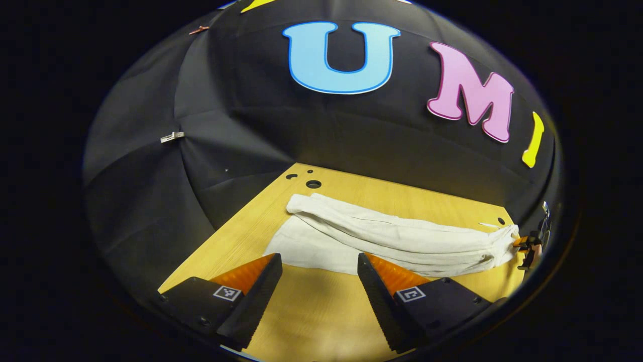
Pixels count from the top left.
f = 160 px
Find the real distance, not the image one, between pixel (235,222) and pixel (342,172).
Best guess: 44.5 cm.
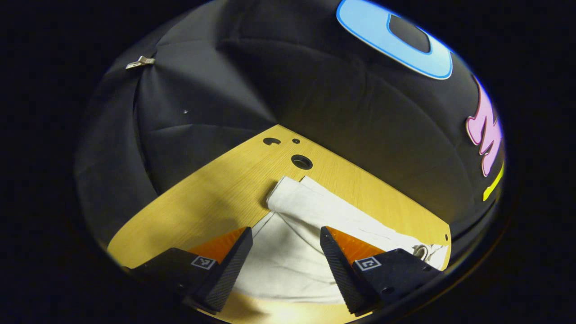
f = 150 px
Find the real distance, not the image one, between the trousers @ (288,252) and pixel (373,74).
Best guess: 38.2 cm.
